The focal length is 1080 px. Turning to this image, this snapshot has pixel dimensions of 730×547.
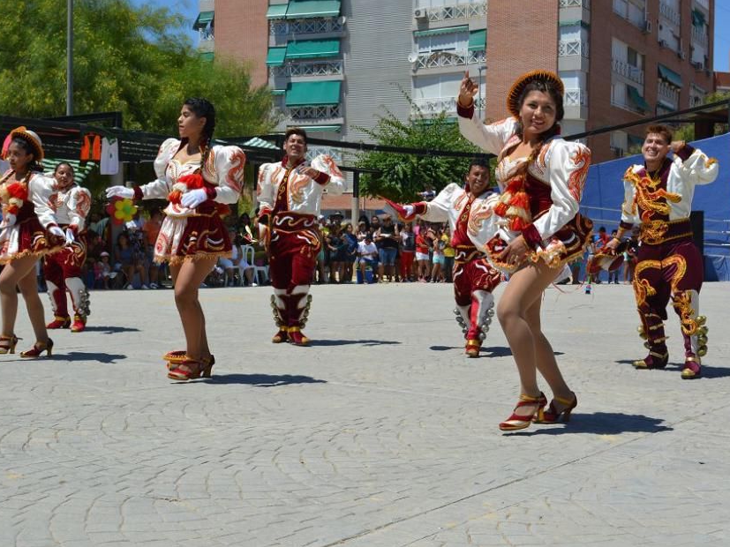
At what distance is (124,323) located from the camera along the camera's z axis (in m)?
13.1

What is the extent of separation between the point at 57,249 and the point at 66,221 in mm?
3268

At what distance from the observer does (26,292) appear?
9.02 meters

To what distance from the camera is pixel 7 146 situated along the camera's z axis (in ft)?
30.2

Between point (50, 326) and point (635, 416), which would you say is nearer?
point (635, 416)

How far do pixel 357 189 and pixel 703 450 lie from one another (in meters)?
29.4

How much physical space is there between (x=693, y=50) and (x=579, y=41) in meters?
20.9

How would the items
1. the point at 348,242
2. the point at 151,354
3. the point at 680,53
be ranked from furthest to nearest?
the point at 680,53
the point at 348,242
the point at 151,354

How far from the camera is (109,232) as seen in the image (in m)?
24.4

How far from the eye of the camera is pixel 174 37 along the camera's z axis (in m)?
43.2

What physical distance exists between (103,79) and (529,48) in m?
23.8

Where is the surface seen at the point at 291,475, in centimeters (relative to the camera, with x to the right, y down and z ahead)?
(-33, 92, 492)

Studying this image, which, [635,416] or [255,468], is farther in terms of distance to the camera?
[635,416]

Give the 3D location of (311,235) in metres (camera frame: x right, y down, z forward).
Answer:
(-0.56, -0.40, 11.22)

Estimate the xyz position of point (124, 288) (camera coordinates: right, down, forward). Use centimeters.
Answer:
(-526, 34, 2358)

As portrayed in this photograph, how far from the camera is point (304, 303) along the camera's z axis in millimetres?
11058

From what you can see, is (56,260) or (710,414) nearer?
(710,414)

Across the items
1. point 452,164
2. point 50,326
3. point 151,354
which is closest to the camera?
point 151,354

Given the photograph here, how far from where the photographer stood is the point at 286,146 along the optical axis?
11142 millimetres

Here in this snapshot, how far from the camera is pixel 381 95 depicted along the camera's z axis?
58018mm

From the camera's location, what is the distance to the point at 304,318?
36.2ft

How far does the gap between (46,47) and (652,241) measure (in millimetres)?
30770

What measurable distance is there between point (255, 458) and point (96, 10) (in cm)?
3671
